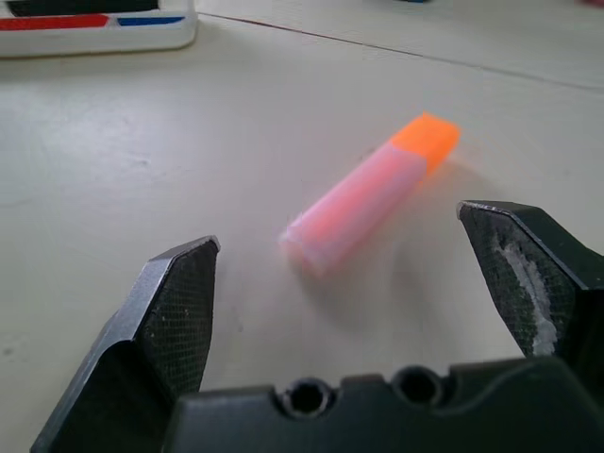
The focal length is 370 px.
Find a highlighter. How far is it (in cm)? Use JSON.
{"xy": [326, 231], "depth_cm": 13.7}
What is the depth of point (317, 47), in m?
0.262
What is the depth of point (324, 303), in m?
0.125
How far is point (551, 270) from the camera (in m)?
0.064
